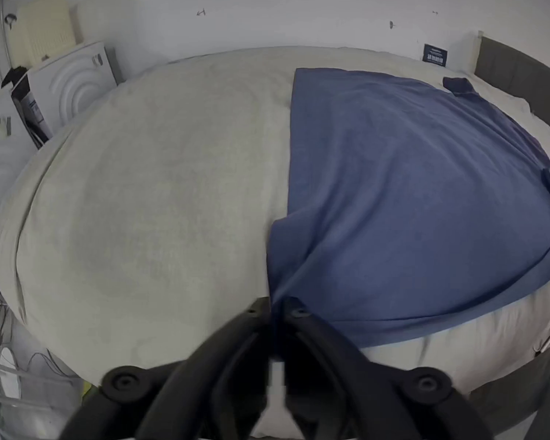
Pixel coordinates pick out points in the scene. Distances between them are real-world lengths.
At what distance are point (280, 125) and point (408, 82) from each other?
353 millimetres

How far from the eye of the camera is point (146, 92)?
0.433 meters

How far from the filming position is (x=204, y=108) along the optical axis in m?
0.294

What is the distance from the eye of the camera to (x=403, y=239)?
0.457 ft

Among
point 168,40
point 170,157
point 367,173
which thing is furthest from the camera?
point 168,40

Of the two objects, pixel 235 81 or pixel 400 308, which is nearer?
pixel 400 308

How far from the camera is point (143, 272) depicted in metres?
0.139

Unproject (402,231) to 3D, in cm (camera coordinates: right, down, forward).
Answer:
(9.8, 1.0, 14.3)

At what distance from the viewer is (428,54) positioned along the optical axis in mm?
702

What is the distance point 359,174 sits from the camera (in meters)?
0.175

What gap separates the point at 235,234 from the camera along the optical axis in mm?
155

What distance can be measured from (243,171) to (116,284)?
6.03 inches

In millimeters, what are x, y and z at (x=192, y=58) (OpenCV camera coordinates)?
(-395, -758, 743)

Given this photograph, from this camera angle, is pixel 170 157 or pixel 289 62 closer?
pixel 170 157

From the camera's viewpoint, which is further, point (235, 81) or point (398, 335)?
point (235, 81)

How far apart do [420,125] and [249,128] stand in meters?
0.236

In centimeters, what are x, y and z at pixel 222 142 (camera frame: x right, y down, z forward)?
(-6.2, -9.1, 22.8)

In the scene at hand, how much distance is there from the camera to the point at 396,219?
0.487ft

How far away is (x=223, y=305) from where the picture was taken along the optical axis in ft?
0.409

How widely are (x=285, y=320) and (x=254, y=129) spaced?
219mm

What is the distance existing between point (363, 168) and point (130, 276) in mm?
221

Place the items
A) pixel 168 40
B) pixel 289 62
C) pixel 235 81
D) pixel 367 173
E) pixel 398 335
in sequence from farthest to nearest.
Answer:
pixel 168 40, pixel 289 62, pixel 235 81, pixel 367 173, pixel 398 335

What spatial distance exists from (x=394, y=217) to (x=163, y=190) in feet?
0.694
